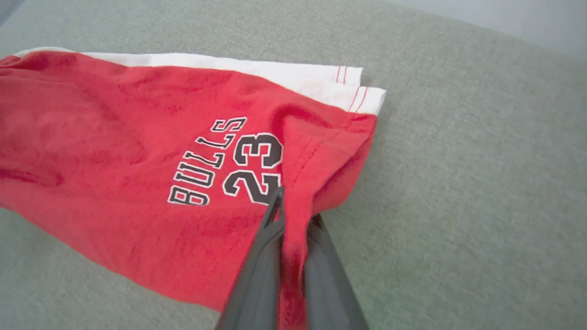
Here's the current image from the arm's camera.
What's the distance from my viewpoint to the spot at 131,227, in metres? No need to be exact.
0.15 m
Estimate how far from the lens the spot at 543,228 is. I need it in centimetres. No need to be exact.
13 cm
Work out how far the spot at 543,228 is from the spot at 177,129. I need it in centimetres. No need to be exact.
25 cm
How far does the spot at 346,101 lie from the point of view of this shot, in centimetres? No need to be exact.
17 cm
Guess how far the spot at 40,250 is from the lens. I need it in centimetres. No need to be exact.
17 cm
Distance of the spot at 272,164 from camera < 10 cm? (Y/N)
N
